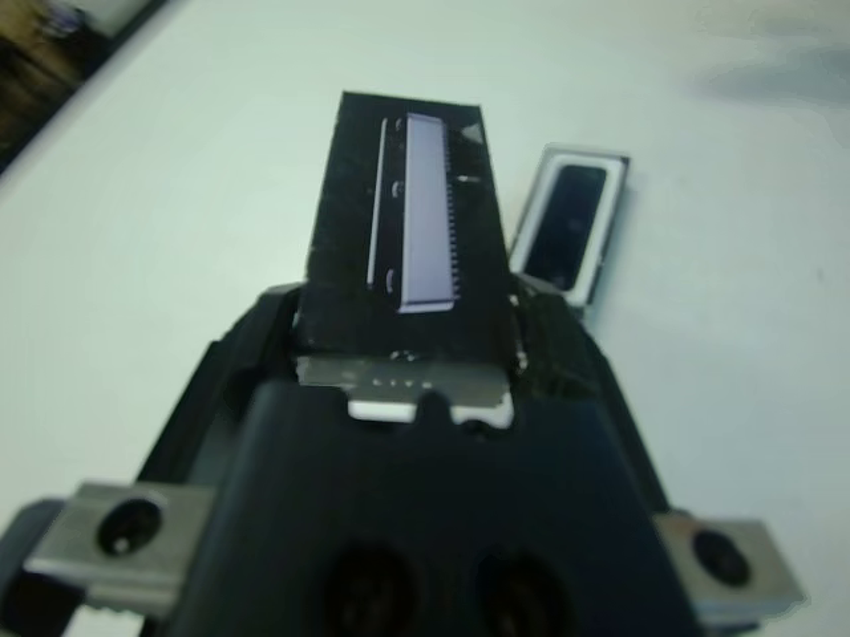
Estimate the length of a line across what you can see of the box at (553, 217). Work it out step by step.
True size ≈ 5.2 cm
Opposite edges: (523, 209), (609, 234)
Apparent size = sqrt((609 - 523)^2 + (234 - 209)^2) = 90 px
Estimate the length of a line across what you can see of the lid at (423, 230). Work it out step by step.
True size ≈ 5.3 cm
Opposite edges: (317, 222), (503, 237)
Apparent size = sqrt((503 - 317)^2 + (237 - 222)^2) = 187 px
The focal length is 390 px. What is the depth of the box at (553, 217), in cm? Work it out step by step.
Distance = focal length * true size / apparent size = 390 * 5.2 / 90 = 22.5 cm
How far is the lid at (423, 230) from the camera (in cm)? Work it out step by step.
Distance = focal length * true size / apparent size = 390 * 5.3 / 187 = 11.1 cm
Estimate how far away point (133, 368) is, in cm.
29.5
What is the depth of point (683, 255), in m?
0.23
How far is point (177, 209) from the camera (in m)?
0.36
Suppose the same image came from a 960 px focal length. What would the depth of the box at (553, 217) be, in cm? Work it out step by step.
Distance = focal length * true size / apparent size = 960 * 5.2 / 90 = 55.5 cm
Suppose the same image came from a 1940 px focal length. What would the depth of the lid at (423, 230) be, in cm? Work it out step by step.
Distance = focal length * true size / apparent size = 1940 * 5.3 / 187 = 55.0 cm
